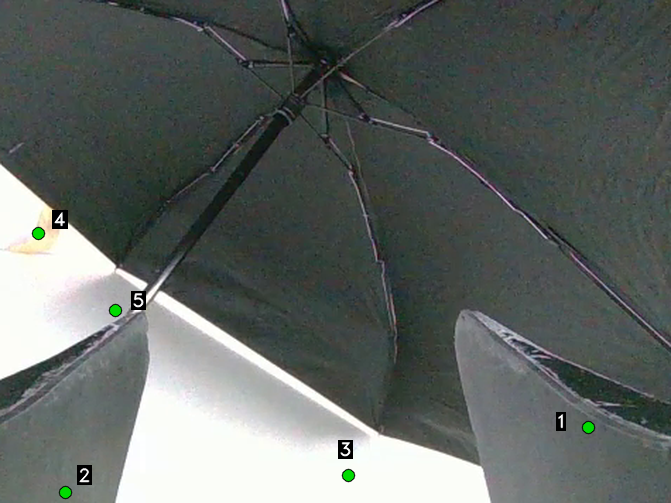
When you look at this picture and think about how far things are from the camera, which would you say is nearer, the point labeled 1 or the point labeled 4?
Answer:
the point labeled 1
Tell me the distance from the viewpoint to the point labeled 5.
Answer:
~678 millimetres
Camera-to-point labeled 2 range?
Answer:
~95 millimetres
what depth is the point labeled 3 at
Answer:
~616 millimetres
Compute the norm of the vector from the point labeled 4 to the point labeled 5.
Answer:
~165 millimetres
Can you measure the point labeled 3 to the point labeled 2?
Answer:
~565 millimetres
